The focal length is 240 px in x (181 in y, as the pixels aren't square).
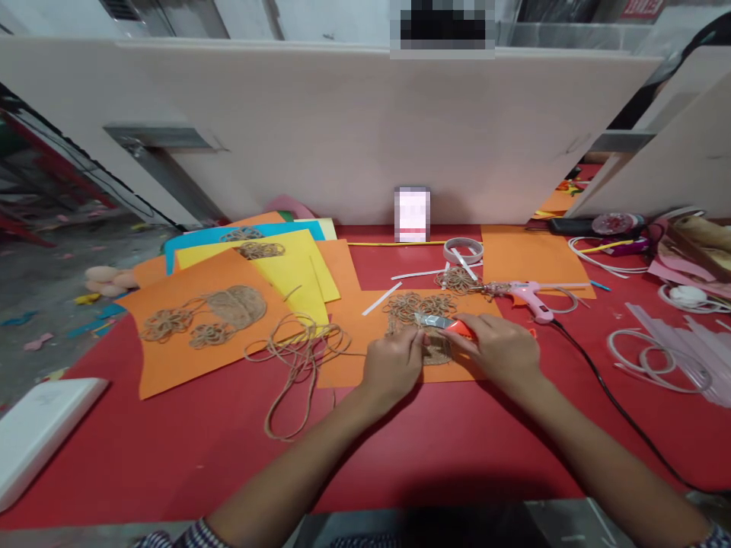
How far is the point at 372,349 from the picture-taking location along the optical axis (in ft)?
0.97

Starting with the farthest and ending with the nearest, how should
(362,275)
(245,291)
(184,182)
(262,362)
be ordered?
(184,182) > (362,275) > (245,291) > (262,362)

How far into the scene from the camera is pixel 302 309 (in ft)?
1.44

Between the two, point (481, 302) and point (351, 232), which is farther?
point (351, 232)

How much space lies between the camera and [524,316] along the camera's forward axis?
37.4cm

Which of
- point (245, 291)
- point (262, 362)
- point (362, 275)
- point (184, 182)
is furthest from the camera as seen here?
point (184, 182)

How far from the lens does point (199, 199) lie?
59.9 centimetres

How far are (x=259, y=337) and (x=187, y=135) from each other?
452 mm

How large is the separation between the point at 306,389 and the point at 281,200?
502 mm

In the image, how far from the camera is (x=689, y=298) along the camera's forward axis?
1.114ft

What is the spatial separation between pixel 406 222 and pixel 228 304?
0.41 m

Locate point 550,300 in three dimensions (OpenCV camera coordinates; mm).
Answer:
(345, 66, 391)

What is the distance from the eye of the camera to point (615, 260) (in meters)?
0.45

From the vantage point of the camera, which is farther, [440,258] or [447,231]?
[447,231]

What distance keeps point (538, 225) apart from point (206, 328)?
2.577 feet

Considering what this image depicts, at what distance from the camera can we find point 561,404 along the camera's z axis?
0.23 m

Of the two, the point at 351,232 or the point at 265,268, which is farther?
the point at 351,232

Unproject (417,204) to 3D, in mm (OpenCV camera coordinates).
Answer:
(119, -207, 524)

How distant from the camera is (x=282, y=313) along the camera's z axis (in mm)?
430

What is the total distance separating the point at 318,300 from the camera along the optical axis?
45.0 centimetres

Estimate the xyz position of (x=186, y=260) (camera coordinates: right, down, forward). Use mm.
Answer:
(-307, -32, 484)

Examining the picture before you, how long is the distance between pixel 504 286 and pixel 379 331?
251mm

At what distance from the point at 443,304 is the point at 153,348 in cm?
46.2
